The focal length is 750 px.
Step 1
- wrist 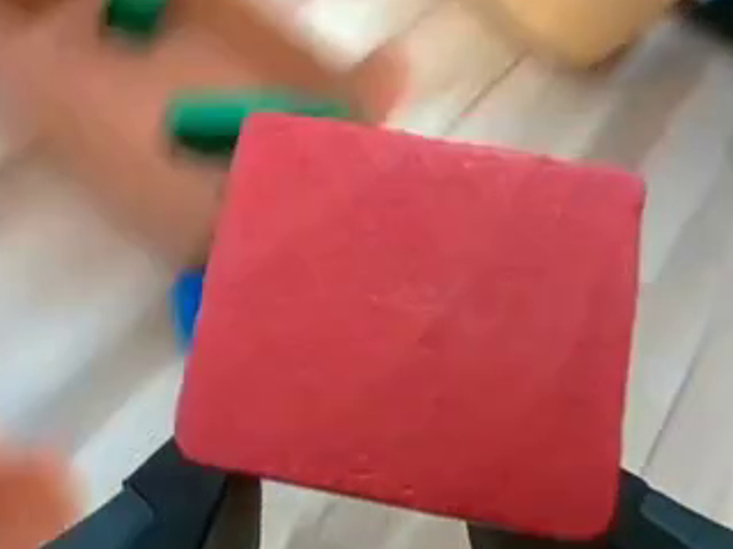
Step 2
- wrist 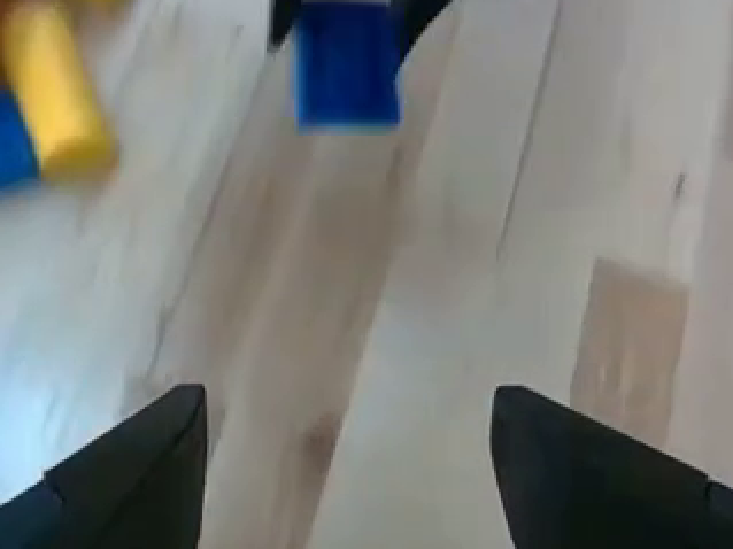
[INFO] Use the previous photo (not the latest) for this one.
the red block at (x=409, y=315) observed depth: 6.9 cm
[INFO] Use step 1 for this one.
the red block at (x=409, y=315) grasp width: 4.0 cm
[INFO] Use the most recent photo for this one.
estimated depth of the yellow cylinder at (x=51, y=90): 27.7 cm
